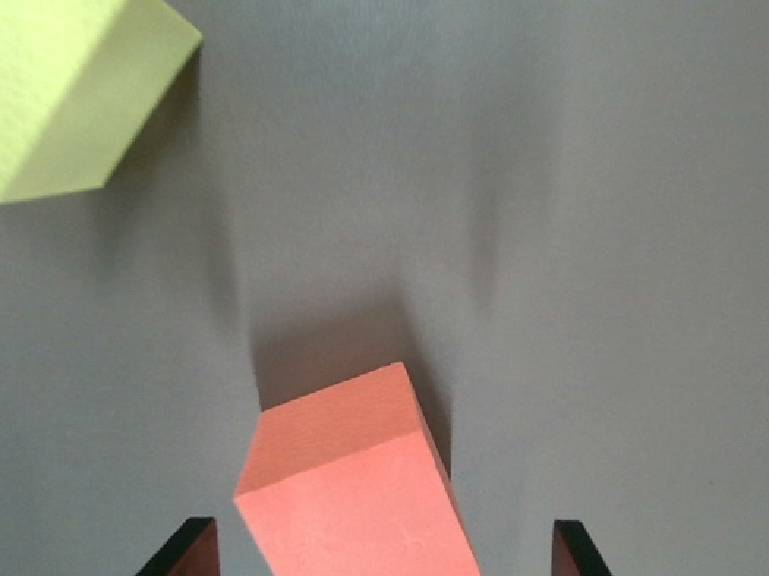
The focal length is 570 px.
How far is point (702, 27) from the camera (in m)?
0.196
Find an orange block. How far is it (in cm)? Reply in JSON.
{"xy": [361, 506], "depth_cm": 17.2}
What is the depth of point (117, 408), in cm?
21.4
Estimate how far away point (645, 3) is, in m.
0.192
